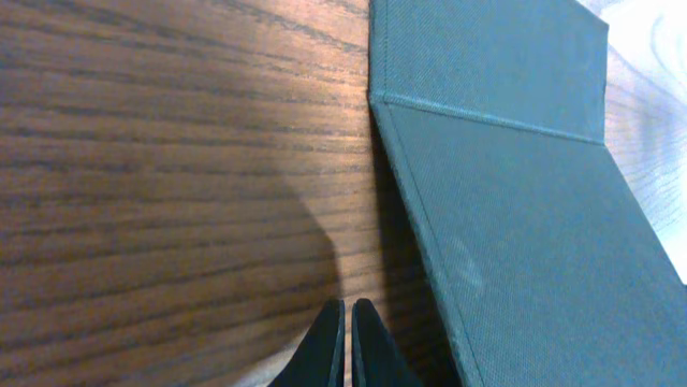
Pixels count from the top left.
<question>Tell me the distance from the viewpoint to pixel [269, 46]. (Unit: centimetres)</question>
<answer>About 9.2 cm.</answer>
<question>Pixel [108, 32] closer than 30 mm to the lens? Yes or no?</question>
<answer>No</answer>
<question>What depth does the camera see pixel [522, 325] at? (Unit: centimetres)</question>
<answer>The camera is 10.1 cm from pixel [522, 325].</answer>
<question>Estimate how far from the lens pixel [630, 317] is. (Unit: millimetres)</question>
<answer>About 141 mm.</answer>
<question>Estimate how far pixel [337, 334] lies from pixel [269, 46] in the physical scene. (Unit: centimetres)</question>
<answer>Straight line: 7.4 cm.</answer>
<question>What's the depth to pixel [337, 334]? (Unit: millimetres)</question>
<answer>I'd say 73 mm.</answer>
